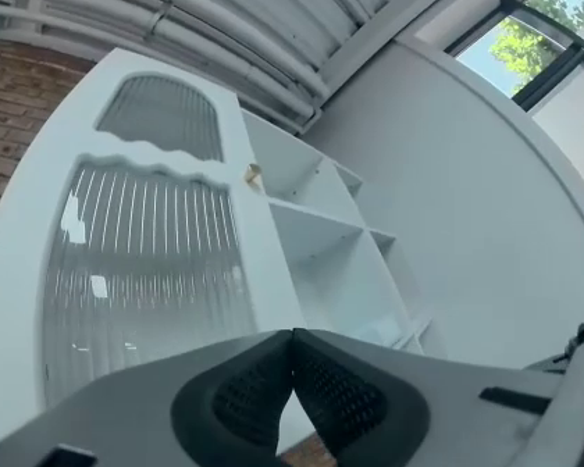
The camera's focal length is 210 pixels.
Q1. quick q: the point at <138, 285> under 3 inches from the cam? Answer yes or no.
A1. no

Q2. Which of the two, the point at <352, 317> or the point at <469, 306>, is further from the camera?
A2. point at <469, 306>

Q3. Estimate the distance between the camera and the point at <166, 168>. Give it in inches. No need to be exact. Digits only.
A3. 9

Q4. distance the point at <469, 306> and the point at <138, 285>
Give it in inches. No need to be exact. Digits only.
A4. 43

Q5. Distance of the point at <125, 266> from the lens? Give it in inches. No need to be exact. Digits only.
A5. 6

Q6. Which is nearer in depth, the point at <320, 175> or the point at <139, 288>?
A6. point at <139, 288>

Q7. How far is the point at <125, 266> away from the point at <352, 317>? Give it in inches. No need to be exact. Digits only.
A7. 24

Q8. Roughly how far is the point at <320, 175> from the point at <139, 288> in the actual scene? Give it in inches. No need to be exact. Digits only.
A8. 28

